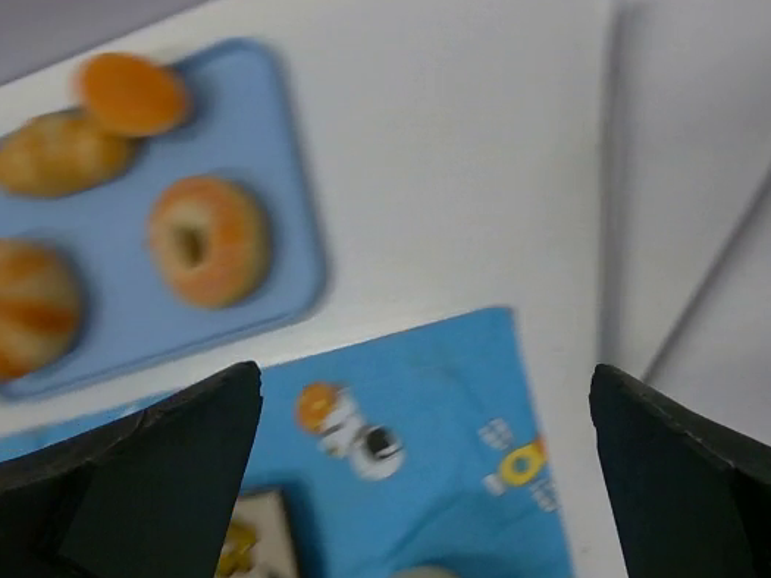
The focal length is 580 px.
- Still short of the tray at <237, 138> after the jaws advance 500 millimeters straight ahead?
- No
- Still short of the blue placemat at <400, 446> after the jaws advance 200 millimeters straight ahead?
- No
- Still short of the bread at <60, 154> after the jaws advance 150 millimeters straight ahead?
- Yes
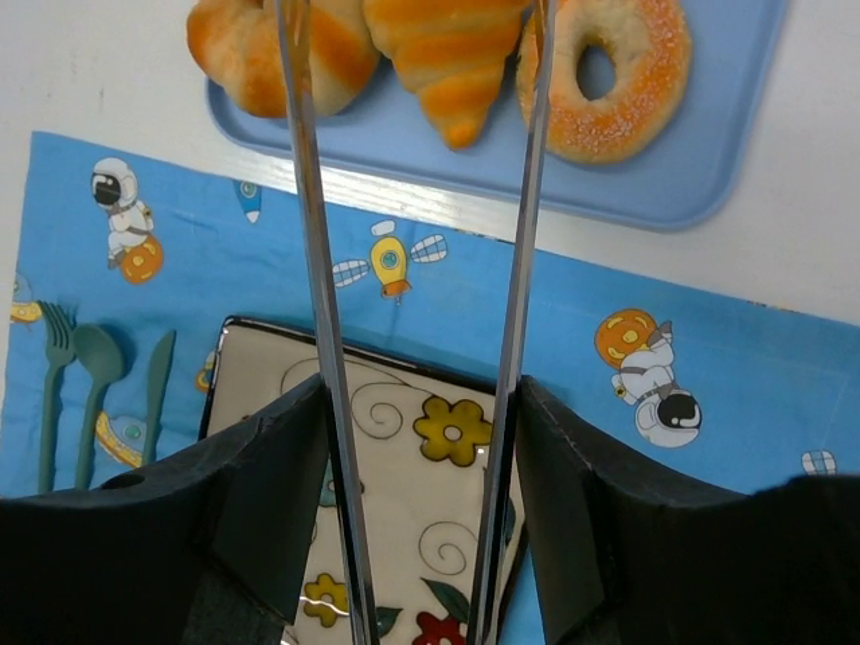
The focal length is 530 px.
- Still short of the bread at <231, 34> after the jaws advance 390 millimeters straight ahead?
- No
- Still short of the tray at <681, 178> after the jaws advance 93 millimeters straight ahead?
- Yes
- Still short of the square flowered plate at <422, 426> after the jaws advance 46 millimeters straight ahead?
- Yes
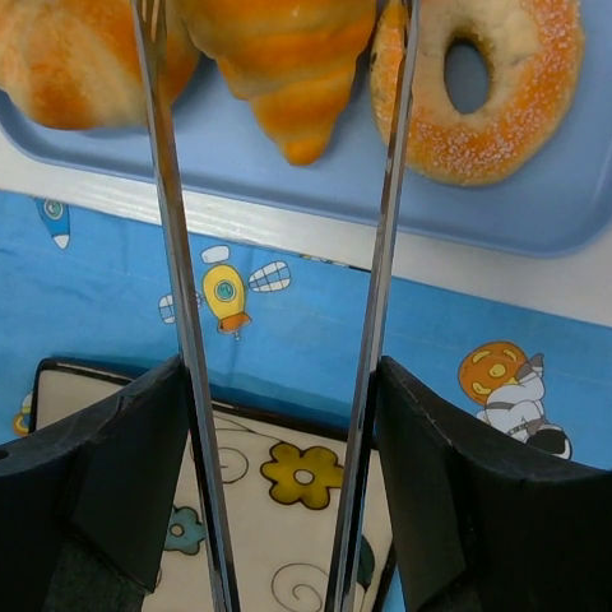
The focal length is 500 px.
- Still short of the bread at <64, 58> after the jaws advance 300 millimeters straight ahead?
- No
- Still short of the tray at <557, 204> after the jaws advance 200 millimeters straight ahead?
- No
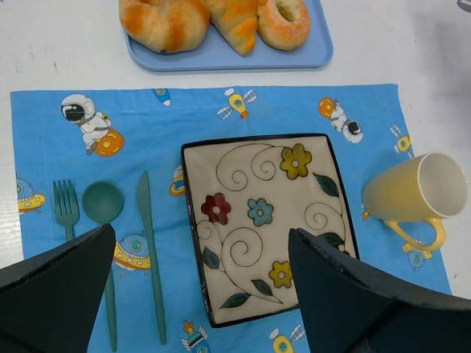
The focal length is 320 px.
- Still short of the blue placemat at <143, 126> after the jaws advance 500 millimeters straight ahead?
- No
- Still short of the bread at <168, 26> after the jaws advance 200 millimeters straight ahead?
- Yes
